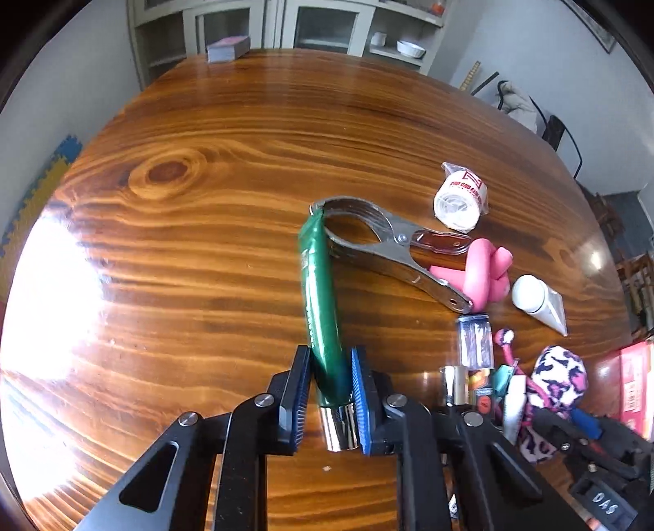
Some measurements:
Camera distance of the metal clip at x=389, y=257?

approx. 5.5 inches

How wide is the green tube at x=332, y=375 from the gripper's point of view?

approx. 0.6 inches

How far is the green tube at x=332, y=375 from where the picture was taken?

approx. 4.3 inches

